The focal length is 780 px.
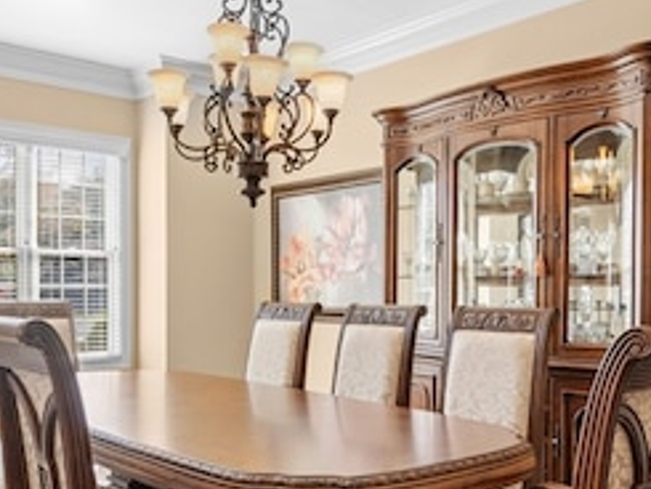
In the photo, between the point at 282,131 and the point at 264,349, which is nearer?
the point at 282,131

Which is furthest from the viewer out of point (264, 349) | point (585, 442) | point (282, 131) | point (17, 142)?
point (17, 142)

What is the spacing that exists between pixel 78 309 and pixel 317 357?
184cm

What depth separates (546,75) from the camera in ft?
12.0

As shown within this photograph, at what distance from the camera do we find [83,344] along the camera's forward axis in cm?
575

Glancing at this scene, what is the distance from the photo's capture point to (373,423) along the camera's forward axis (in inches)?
90.6

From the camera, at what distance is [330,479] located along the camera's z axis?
64.7 inches

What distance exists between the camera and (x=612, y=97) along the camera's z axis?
342cm

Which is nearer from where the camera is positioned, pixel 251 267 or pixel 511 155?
pixel 511 155

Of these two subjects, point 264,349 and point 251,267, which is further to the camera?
point 251,267

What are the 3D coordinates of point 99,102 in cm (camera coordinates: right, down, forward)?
(-166, -103, 580)

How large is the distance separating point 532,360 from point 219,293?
3.59 metres

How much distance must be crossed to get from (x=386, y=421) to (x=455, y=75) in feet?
9.29

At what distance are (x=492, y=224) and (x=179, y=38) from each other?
96.9 inches

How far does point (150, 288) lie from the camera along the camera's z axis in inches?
228

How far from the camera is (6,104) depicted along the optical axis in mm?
5357

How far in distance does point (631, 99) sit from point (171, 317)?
3475mm

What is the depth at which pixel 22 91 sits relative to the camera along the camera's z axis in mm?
5442

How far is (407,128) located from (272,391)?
1968 millimetres

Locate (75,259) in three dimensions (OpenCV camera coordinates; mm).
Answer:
(-1829, 116, 5711)

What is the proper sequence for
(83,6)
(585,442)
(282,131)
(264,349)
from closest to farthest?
(585,442) < (282,131) < (264,349) < (83,6)

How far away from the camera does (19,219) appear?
5415 mm

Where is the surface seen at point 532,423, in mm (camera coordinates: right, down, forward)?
(669, 584, 2523)
